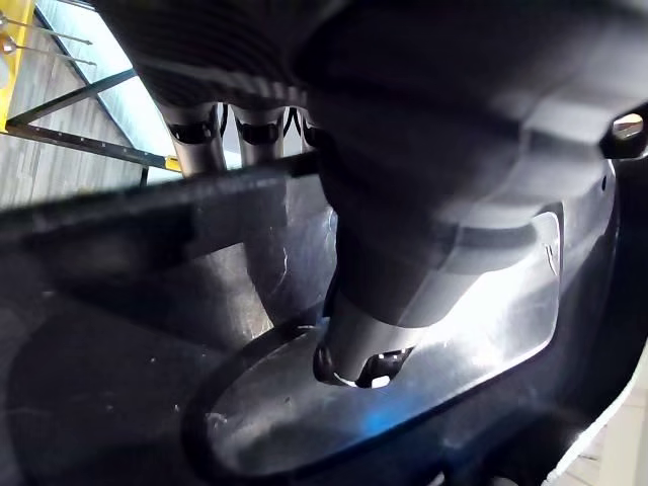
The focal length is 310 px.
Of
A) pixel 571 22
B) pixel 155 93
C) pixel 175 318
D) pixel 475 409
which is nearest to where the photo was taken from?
pixel 571 22

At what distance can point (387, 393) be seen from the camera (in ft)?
0.468

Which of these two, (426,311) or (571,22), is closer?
(571,22)

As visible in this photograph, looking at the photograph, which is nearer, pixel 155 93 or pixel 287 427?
pixel 155 93

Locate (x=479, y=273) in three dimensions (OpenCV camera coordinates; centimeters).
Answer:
(3.3, 0.5, 6.8)

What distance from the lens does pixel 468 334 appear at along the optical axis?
6.21 inches

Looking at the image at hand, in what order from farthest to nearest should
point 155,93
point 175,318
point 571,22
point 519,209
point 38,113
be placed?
point 38,113 → point 175,318 → point 155,93 → point 519,209 → point 571,22

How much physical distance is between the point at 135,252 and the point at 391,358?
0.301 ft

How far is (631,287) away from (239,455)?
0.839 ft

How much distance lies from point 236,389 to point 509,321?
0.147m

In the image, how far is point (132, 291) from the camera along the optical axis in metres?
0.107

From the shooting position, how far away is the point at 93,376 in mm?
115

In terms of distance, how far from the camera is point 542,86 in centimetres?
5.1

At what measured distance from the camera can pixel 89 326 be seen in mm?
107

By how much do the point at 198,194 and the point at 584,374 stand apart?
0.864 feet

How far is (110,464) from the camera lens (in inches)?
5.54

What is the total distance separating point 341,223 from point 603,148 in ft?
0.205

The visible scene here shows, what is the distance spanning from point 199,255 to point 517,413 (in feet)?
0.697

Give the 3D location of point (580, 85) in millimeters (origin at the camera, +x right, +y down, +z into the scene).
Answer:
(42, -28, 51)

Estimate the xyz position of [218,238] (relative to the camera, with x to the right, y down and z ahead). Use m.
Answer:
(-0.042, -0.005, 0.112)

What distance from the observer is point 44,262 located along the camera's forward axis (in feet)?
0.305

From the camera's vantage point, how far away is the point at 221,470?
6.50 inches
